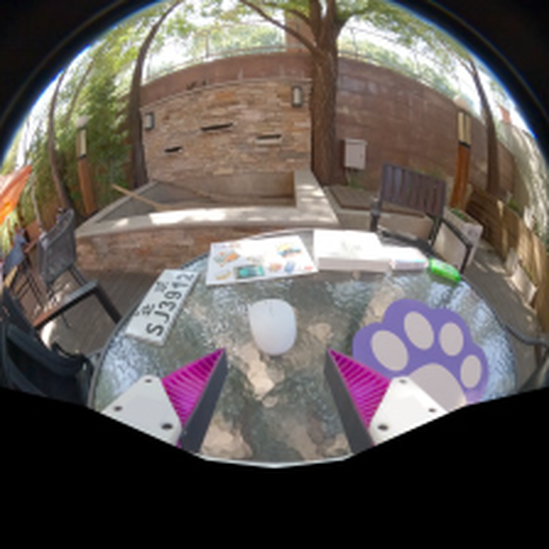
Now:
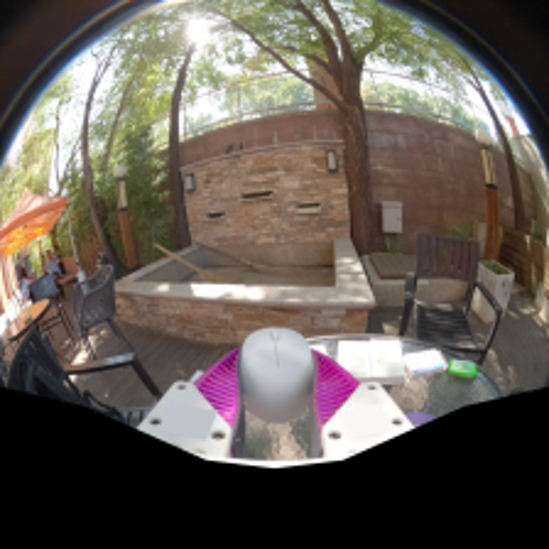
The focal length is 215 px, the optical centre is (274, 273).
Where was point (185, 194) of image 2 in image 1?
[143, 133]
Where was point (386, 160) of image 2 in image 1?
[353, 102]
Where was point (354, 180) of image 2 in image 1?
[318, 115]
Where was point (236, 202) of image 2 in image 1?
[194, 135]
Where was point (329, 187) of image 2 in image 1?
[292, 120]
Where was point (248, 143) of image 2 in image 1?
[212, 80]
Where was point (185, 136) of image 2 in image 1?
[147, 79]
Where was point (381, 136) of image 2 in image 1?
[351, 80]
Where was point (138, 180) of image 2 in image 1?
[98, 125]
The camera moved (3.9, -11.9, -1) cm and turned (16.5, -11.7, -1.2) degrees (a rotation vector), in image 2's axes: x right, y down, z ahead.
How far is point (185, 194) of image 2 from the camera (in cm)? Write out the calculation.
Match in image 1: (143, 133)
Lens distortion: too large to triangulate
Depth ~ 329.2 cm
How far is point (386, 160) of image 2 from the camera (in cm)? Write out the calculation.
Match in image 1: (353, 102)
Lens distortion: too large to triangulate
Depth ~ 254.4 cm
